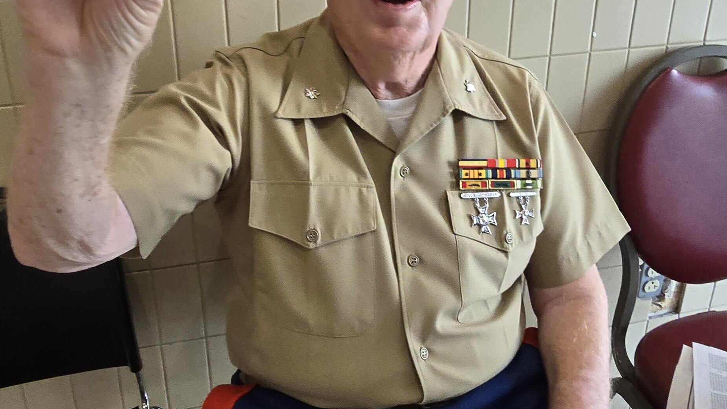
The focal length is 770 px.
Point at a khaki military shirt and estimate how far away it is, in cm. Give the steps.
Location: (364, 214)
Edges: (114, 144), (582, 274)
Size in the image = √((582 − 114)² + (274 − 144)²) = 486 px
Actual size ≈ 48.6 cm
Depth = focal length × actual size / size in the image = 770 × 48.6 / 486 = 77.0 cm
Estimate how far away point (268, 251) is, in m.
0.76
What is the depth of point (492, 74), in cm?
86.0
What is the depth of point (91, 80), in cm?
55.0
